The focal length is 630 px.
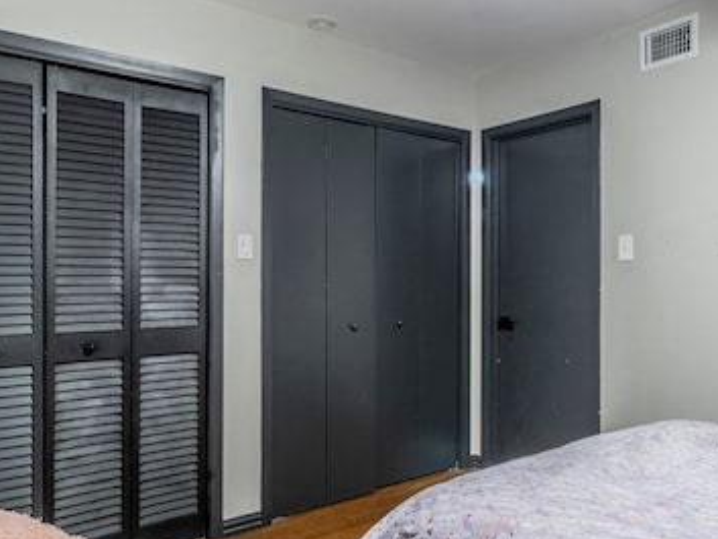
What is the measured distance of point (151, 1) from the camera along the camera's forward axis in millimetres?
2864

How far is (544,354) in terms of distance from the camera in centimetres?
334

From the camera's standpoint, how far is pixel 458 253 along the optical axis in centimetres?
369

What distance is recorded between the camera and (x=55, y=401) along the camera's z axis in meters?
2.62

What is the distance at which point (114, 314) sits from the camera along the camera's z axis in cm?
274

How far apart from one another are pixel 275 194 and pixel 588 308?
165 centimetres

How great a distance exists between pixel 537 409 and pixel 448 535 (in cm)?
226

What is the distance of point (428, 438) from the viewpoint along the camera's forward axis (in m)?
3.60

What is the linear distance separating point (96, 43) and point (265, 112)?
0.71 meters

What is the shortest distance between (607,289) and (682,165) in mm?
683

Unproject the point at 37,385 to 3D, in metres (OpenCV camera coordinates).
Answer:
(-1.18, 0.44, 2.59)

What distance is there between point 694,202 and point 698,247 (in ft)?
0.65

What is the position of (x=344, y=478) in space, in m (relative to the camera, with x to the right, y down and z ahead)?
(-0.06, 1.11, 3.31)

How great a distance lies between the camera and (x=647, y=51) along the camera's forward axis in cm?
276

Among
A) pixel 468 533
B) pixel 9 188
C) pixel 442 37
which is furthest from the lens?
pixel 442 37

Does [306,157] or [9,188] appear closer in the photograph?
[9,188]

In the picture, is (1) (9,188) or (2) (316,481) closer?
(1) (9,188)

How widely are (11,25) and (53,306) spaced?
3.40 feet

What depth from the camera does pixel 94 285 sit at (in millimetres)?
2710

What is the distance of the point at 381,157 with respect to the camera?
348 centimetres

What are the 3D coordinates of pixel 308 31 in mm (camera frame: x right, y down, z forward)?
(-225, -1161, 3225)

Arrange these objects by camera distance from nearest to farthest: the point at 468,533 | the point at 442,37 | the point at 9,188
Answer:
the point at 468,533
the point at 9,188
the point at 442,37

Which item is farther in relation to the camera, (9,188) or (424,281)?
(424,281)
